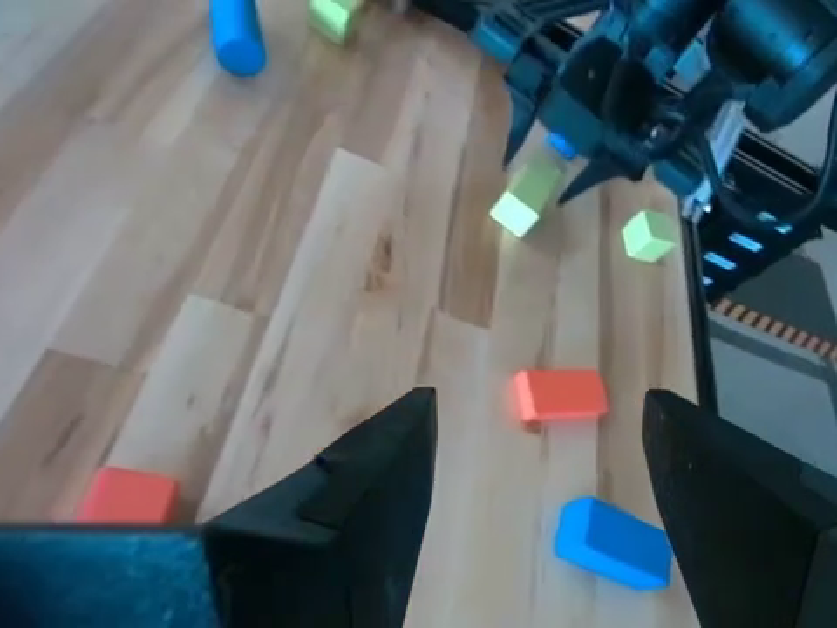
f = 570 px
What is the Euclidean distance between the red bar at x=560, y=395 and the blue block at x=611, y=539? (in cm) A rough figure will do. About 9 centimetres.
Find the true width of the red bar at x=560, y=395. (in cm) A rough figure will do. About 3 centimetres.
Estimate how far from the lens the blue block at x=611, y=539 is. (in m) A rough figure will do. About 0.32 metres.
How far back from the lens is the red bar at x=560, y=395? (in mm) About 370 millimetres.
